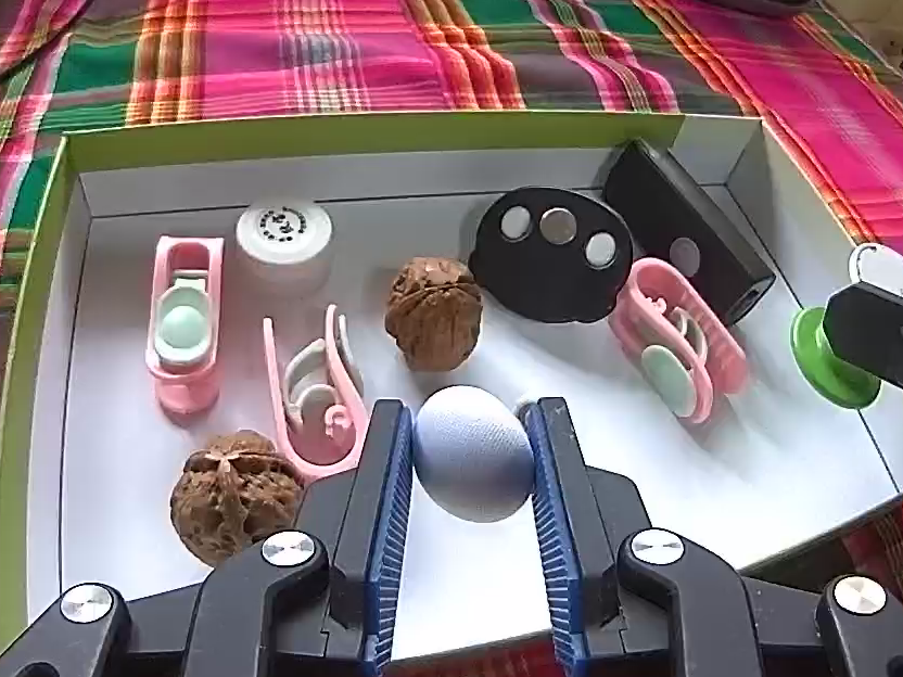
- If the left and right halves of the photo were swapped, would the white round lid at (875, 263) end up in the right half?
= no
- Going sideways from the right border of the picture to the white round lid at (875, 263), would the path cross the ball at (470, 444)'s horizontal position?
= no
